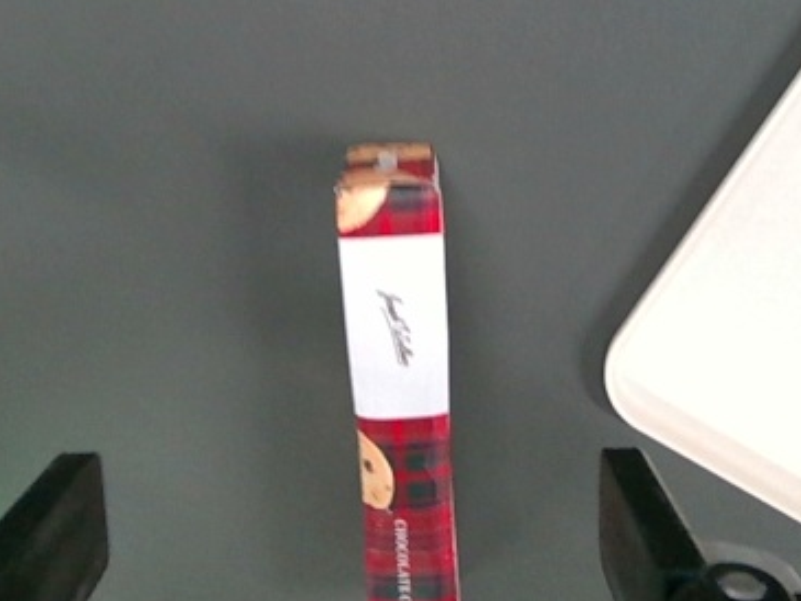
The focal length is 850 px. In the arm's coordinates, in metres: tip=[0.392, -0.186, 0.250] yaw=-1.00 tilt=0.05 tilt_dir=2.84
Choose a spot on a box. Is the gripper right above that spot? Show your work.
Box: pixel (389, 185)
Going straight down, the gripper lands at: (390, 235)
Error right in the picture ≈ 0.000 m
Error up in the picture ≈ 0.018 m
Picture right, in the arm's axes = (cos(yaw), sin(yaw)) = (cos(-1.00), sin(-1.00)) = (0.540, -0.841)
Picture up, in the arm's axes = (-sin(yaw), cos(yaw)) = (0.841, 0.540)
Move = error right × picture right + error up × picture up = 0.000 × (0.540, -0.841) + 0.018 × (0.841, 0.540) = (0.015, 0.010) m
New position = tip + move = (0.392, -0.186) + (0.015, 0.010) = (0.407, -0.176) m
Distance to move = √(0.015² + 0.010²) = 0.018 m
Lined up (within 0.02 m)? 0.018 < 0.02, so yes
